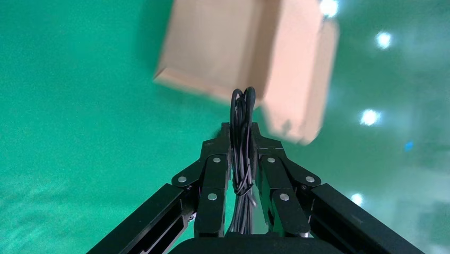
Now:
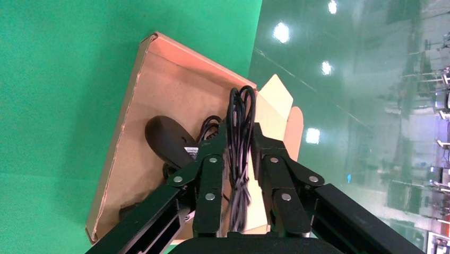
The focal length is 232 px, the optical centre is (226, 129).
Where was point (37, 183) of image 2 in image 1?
[129, 39]
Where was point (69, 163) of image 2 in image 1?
[147, 29]
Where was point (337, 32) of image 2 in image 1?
out of view
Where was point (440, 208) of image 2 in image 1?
out of view
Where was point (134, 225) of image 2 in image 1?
on the gripper
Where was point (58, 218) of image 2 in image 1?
[143, 67]
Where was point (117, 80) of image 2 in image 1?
out of view
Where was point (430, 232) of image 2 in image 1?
out of view
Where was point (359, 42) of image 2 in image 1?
out of view
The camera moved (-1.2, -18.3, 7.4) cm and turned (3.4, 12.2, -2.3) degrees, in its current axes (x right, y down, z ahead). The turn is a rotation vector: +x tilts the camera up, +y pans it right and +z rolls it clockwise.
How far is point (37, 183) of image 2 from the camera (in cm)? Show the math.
Match in image 1: (129, 39)
Lens distortion: small
Corrected for the turn = (129, 39) rotated by (-3.4, -12.2, 2.3) degrees = (71, 40)
Disparity in y = 40 - 183 = -143 px
Pixels from centre = 40 - 129 = -89 px
Depth = (focal length * move down - pixels from centre * move ahead) / disparity = (232 * (-18.3) - (-89) * 7.4) / (-143) = (-4245.6 - (-658.6)) / (-143) = -3587 / (-143) = 25.1 cm
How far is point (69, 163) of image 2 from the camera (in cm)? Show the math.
Match in image 1: (147, 29)
Lens distortion: small
Corrected for the turn = (147, 29) rotated by (-3.4, -12.2, 2.3) degrees = (94, 32)
Disparity in y = 32 - 163 = -131 px
Pixels from centre = 32 - 129 = -97 px
Depth = (focal length * move down - pixels from centre * move ahead) / disparity = (232 * (-18.3) - (-97) * 7.4) / (-131) = (-4245.6 - (-717.8)) / (-131) = -3527.8 / (-131) = 26.9 cm
